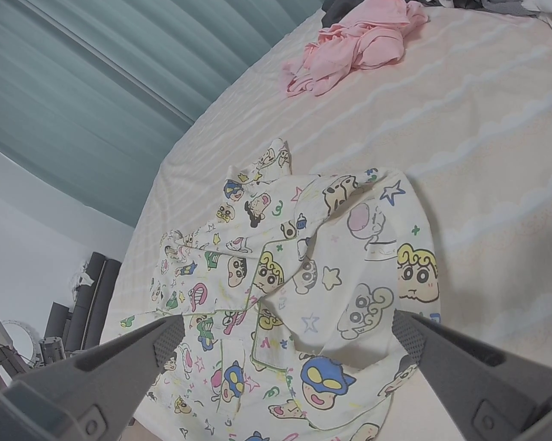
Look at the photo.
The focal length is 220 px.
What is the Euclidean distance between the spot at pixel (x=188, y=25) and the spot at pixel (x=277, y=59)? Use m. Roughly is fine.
0.79 meters

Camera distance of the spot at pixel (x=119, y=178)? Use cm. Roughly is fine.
182 centimeters

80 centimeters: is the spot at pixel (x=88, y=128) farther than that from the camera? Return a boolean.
True

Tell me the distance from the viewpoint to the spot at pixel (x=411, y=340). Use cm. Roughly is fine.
8 centimeters

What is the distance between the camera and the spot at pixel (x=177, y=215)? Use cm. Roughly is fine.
65 centimeters

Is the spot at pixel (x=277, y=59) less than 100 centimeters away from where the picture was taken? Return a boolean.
True

